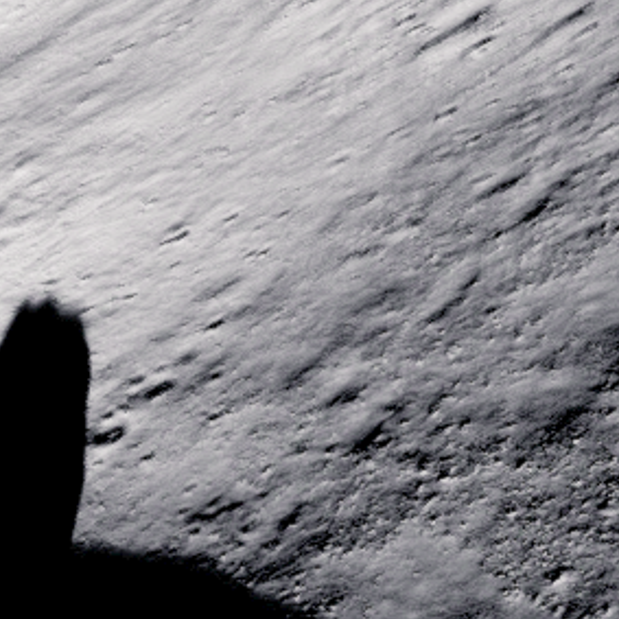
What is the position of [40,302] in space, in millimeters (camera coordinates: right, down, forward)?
(-7159, -189, 17705)

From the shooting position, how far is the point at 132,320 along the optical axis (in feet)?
49.1

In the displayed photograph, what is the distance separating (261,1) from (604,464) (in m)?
22.7

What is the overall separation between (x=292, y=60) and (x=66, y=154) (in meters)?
8.66

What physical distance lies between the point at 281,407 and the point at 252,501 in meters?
1.69

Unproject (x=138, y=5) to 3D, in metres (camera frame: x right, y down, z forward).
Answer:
(-8.50, -14.67, 34.63)

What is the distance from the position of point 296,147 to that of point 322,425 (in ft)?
29.3

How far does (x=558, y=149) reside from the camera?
11539mm

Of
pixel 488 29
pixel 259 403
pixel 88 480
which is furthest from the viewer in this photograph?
pixel 488 29

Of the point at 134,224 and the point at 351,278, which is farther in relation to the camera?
the point at 134,224

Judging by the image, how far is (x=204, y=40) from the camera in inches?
1008

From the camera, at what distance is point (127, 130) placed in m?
23.2

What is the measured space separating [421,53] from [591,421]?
37.8 ft

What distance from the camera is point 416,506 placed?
304 inches

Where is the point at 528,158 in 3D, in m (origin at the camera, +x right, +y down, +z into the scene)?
(3.17, -2.22, 11.83)

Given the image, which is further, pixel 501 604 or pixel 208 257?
pixel 208 257

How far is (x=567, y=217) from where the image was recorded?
10225mm

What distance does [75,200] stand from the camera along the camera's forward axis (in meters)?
21.3

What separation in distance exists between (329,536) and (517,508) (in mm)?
2071

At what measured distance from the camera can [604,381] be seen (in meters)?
7.81

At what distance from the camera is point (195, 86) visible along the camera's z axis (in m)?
23.0

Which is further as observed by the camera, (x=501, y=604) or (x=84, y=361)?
(x=84, y=361)

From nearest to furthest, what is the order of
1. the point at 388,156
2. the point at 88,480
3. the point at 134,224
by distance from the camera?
the point at 88,480 < the point at 388,156 < the point at 134,224
